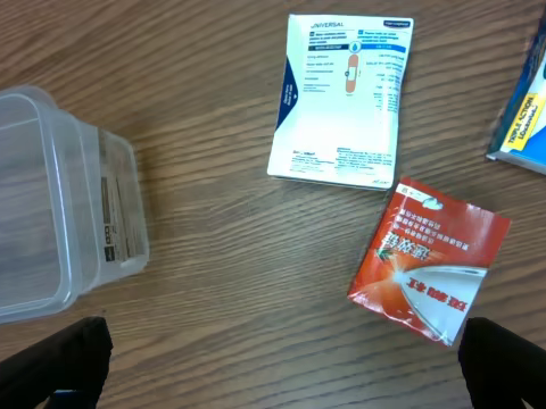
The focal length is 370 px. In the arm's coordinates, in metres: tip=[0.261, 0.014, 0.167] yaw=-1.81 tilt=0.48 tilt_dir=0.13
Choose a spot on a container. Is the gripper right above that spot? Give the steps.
Container: at (34, 231)
Going straight down, the gripper lands at: (326, 254)
Offset right in the picture ≈ -0.259 m
Offset up in the picture ≈ 0.012 m
Picture right, in the arm's axes = (cos(yaw), sin(yaw)) = (cos(-1.81), sin(-1.81)) = (-0.237, -0.972)
Picture up, in the arm's axes = (-sin(yaw), cos(yaw)) = (0.972, -0.237)
Move = offset right * picture right + offset up * picture up = -0.259 * (-0.237, -0.972) + 0.012 * (0.972, -0.237) = (0.073, 0.249) m
New position = tip + move = (0.261, 0.014) + (0.073, 0.249) = (0.334, 0.263) m
Length of the move = sqrt(0.073^2 + 0.249^2) = 0.259 m
Lined up (within 0.02 m)? 0.259 >= 0.02, so no
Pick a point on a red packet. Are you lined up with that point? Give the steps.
Red packet: at (438, 238)
Going straight down, the gripper lands at: (326, 254)
Offset right in the picture ≈ 0.071 m
Offset up in the picture ≈ 0.015 m
Picture right, in the arm's axes = (cos(yaw), sin(yaw)) = (cos(-1.81), sin(-1.81)) = (-0.237, -0.972)
Picture up, in the arm's axes = (-sin(yaw), cos(yaw)) = (0.972, -0.237)
Move = offset right * picture right + offset up * picture up = 0.071 * (-0.237, -0.972) + 0.015 * (0.972, -0.237) = (-0.002, -0.073) m
New position = tip + move = (0.261, 0.014) + (-0.002, -0.073) = (0.259, -0.059) m
Length of the move = sqrt((-0.002)^2 + (-0.073)^2) = 0.073 m
Lined up (within 0.02 m)? 0.073 >= 0.02, so no
